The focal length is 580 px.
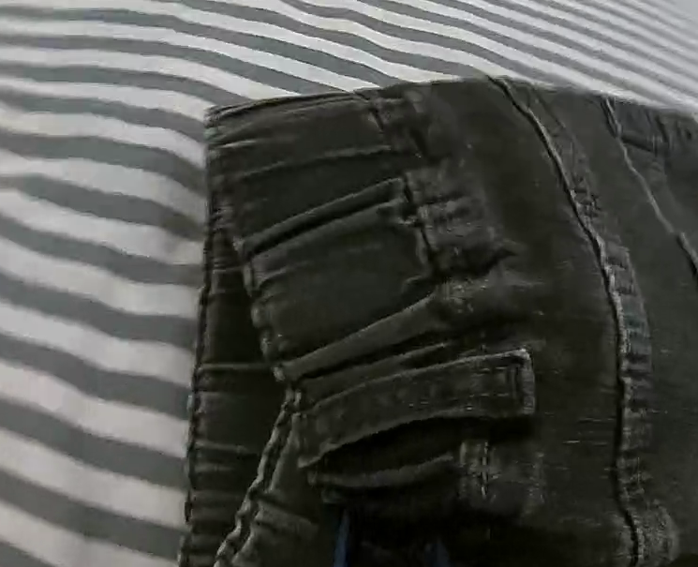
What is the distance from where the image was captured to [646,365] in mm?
112

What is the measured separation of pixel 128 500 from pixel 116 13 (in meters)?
0.187

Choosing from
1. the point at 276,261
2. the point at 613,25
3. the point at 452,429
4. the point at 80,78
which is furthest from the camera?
the point at 613,25

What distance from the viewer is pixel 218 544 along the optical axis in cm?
11.9

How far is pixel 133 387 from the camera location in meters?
0.139

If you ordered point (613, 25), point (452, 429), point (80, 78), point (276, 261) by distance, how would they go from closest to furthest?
point (452, 429)
point (276, 261)
point (80, 78)
point (613, 25)

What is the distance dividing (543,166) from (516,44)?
139mm

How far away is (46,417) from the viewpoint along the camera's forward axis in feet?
0.428

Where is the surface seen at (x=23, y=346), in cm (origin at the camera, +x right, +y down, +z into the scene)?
(-8.8, 1.4, 13.8)

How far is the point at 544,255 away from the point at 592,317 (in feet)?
0.055

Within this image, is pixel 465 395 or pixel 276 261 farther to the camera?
pixel 276 261

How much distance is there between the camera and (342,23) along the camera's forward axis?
22.3 cm

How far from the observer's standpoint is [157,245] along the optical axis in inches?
6.27

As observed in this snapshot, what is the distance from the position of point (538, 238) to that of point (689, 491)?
0.235 feet

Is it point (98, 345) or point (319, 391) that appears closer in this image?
point (319, 391)

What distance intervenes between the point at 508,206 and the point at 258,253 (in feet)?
0.189

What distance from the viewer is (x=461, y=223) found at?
125 millimetres

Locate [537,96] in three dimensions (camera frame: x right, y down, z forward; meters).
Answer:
(0.050, -0.053, 0.148)

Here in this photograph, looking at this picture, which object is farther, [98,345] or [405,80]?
[405,80]

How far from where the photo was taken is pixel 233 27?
0.691 feet

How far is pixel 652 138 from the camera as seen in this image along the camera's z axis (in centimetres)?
15.2

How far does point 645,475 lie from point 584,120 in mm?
94

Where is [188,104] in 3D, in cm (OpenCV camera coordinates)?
(-5.5, -6.2, 18.7)
